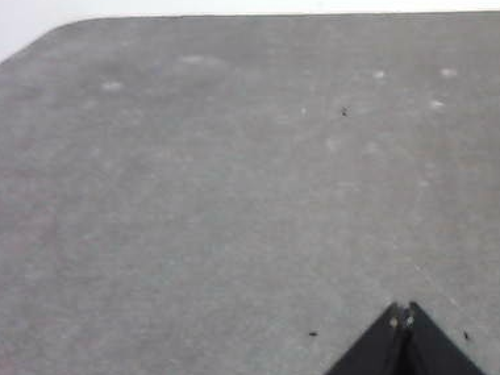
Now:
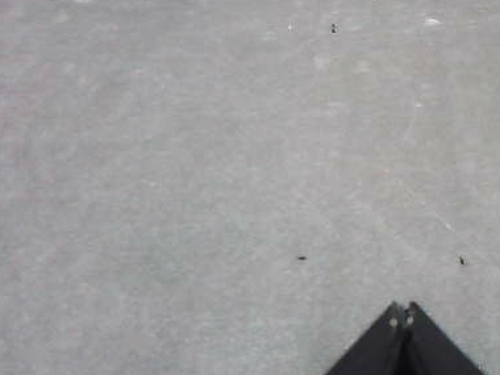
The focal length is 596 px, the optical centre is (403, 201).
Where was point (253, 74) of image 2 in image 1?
[268, 156]
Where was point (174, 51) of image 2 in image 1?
[195, 135]
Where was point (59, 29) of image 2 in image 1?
[88, 115]
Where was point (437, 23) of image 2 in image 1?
[441, 105]
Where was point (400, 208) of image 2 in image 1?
[407, 284]
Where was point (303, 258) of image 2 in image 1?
[314, 334]
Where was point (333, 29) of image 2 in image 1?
[344, 112]
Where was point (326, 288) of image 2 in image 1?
hidden
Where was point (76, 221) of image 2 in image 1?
[100, 299]
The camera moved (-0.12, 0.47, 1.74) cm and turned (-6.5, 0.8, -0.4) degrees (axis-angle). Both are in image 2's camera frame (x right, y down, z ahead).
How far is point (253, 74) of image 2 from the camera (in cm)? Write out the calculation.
Same point in image 1: (268, 156)
Lens distortion: small
Without the rotation = (268, 156) rotated by (6.5, -0.8, 0.4) degrees = (258, 86)
Disparity in y = 86 − 74 = 12 px
Pixels from centre = 86 − 201 = -115 px
Depth = (focal length × move down − pixels from centre × move ahead) ÷ disparity = (596 × 0.47 − (-115) × 1.74) ÷ 12 = (280.12 − (-200.1)) ÷ 12 = 480.22 ÷ 12 = 40.0 cm
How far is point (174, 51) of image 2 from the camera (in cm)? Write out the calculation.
Same point in image 1: (195, 135)
Lens distortion: small
Without the rotation = (195, 135) rotated by (6.5, -0.8, 0.4) degrees = (182, 63)
Disparity in y = 63 − 51 = 12 px
Pixels from centre = 63 − 201 = -138 px
Depth = (focal length × move down − pixels from centre × move ahead) ÷ disparity = (596 × 0.47 − (-138) × 1.74) ÷ 12 = (280.12 − (-240.12)) ÷ 12 = 520.24 ÷ 12 = 43.4 cm
